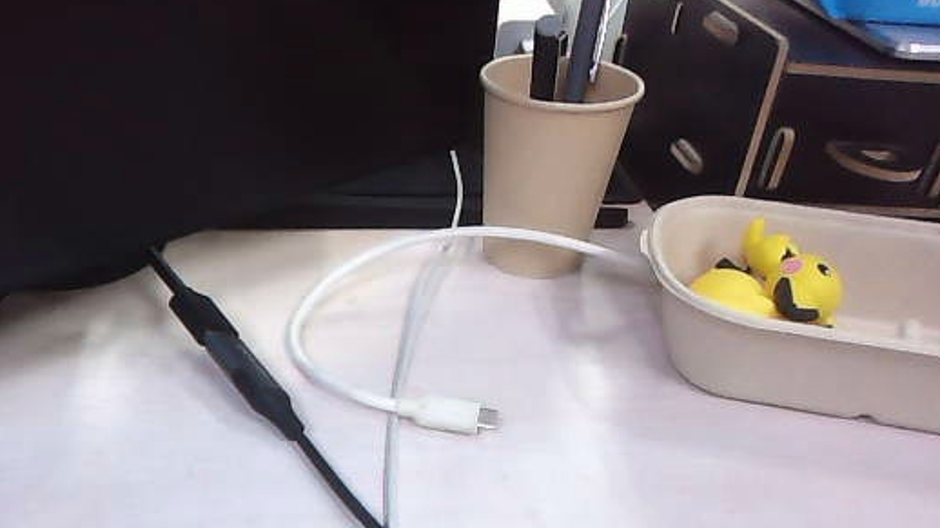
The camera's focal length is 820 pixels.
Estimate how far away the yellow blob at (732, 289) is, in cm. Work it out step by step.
Actual span ≈ 3.1 cm
Edges: (695, 278), (770, 301)
Span in pixels = sqrt((770 - 695)^2 + (301 - 278)^2) = 78 px
Distance from the camera = focal length * actual span / span in pixels = 820 * 3.1 / 78 = 32.6 cm
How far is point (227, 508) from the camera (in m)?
0.279
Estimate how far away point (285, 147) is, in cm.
35.0
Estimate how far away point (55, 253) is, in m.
0.309
